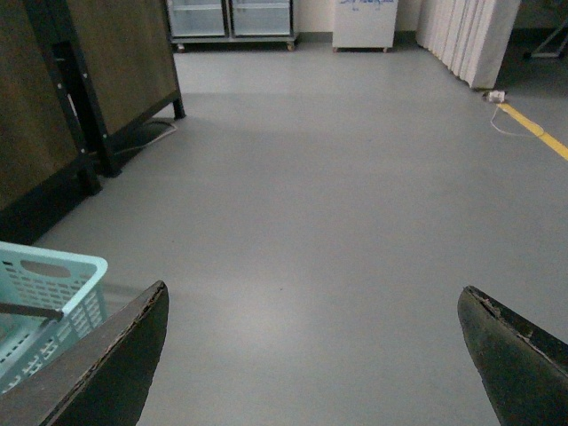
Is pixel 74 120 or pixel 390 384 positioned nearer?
pixel 390 384

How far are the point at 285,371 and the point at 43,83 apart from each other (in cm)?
100.4

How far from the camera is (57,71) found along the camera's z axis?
40.41 inches

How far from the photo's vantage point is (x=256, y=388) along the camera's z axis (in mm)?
629

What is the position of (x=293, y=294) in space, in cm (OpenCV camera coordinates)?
(2.0, 17.6, 81.0)

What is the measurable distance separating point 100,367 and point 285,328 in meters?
0.694

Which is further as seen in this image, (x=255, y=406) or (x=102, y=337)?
(x=255, y=406)

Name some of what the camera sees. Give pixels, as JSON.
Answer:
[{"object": "white chest", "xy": [364, 21]}]

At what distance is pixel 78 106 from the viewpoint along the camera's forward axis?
3.787 ft

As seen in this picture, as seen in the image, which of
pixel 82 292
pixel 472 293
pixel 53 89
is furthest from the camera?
pixel 53 89

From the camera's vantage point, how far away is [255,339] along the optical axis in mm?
713

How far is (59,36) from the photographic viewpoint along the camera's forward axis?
102.3cm

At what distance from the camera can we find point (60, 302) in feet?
2.233

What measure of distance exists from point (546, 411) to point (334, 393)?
60.6cm

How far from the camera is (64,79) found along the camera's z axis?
111.0 cm

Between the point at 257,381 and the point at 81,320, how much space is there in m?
0.319

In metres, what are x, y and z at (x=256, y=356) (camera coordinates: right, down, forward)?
(-0.055, 0.269, 0.681)

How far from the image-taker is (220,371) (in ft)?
2.155
